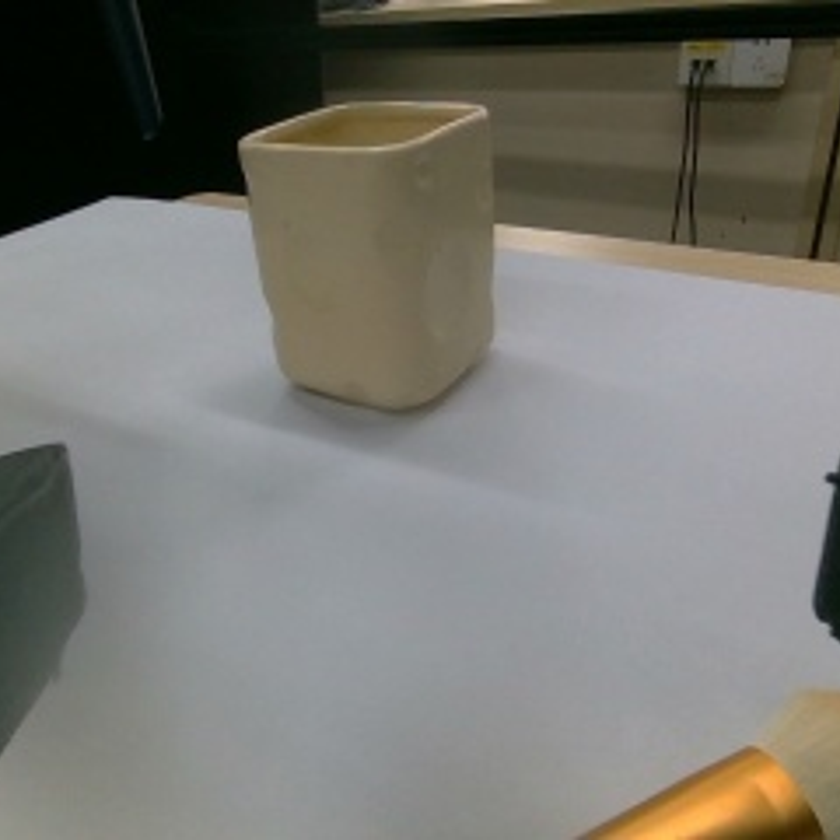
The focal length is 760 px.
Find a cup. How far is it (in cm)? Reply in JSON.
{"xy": [372, 246], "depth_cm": 27.4}
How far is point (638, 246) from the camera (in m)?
0.513
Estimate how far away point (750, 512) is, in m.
0.244
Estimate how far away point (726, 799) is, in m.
0.150
